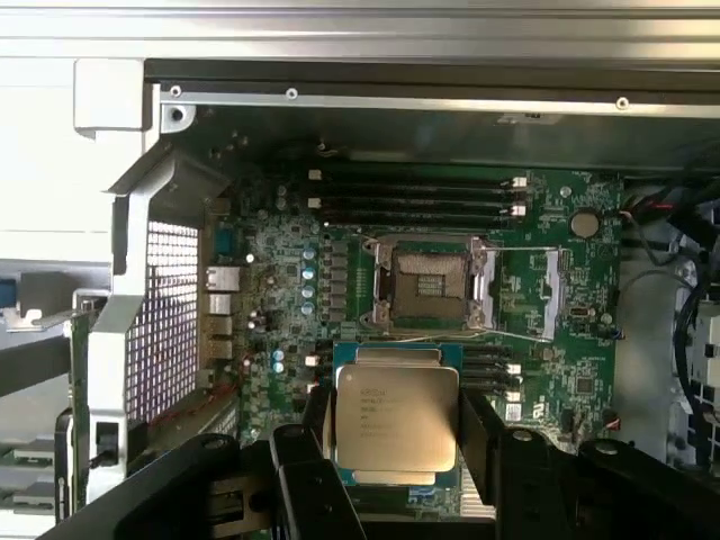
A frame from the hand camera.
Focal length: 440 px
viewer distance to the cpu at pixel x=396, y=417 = 5.3 in
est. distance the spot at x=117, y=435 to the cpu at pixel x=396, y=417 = 5.4 in
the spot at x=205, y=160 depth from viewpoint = 9.6 in
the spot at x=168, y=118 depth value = 7.6 in
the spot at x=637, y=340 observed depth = 13.4 in
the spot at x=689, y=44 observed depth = 6.7 in
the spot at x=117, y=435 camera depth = 7.7 in
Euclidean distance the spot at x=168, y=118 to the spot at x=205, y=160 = 2.1 in
